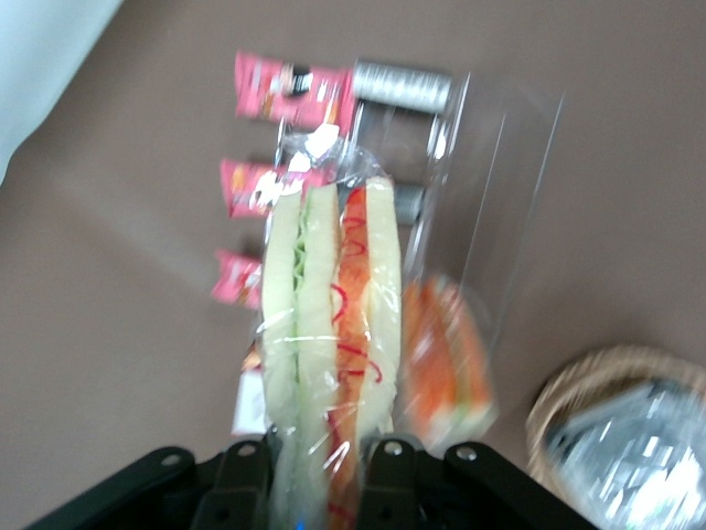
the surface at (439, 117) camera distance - 18.0 inches
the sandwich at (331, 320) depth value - 5.3 inches
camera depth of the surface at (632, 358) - 18.6 inches
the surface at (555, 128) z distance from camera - 17.8 inches
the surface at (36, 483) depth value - 24.9 inches
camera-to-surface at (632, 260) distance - 18.9 inches
